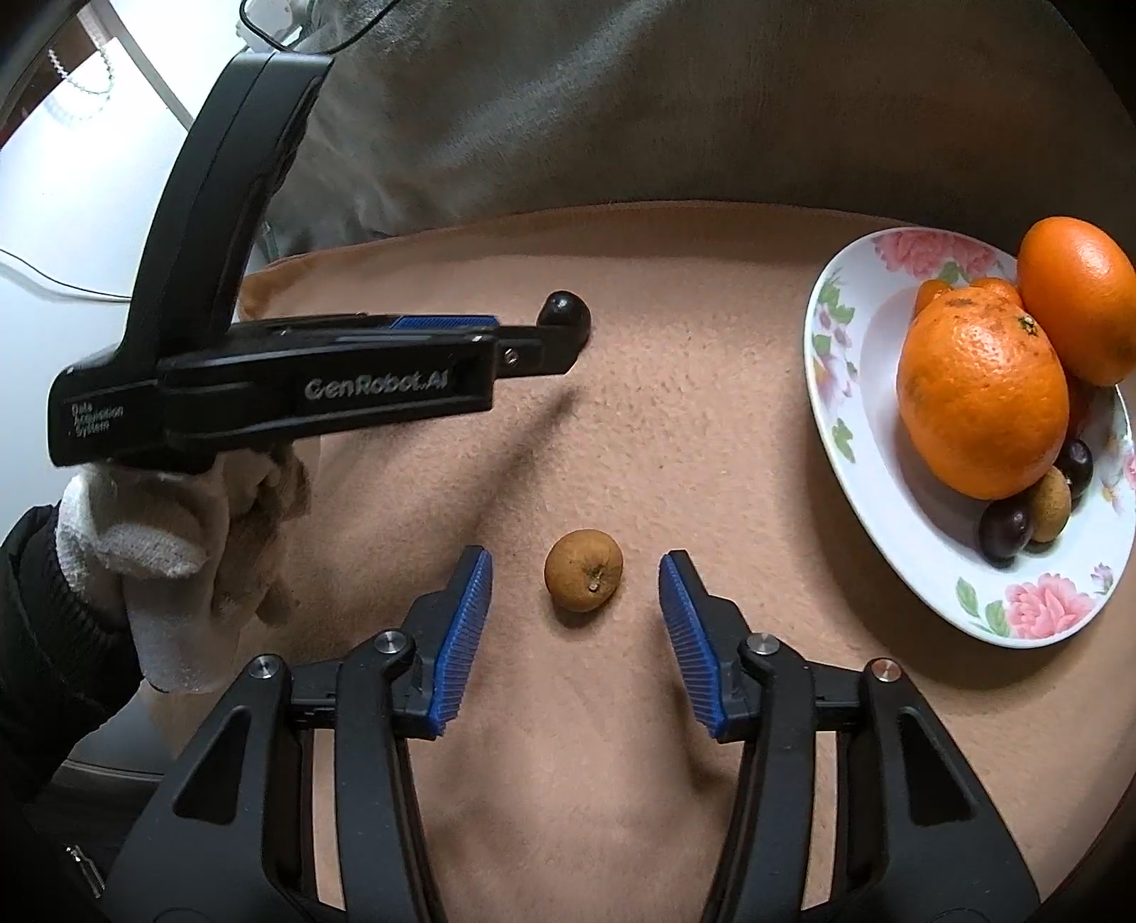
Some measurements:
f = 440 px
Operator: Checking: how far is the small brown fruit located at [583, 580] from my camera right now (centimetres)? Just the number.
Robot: 13.1
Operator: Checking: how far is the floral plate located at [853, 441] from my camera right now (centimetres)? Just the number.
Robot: 11.7
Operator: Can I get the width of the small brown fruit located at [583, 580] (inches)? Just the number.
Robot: 1.0
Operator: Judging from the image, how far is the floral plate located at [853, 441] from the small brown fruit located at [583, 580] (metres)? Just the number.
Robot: 0.096
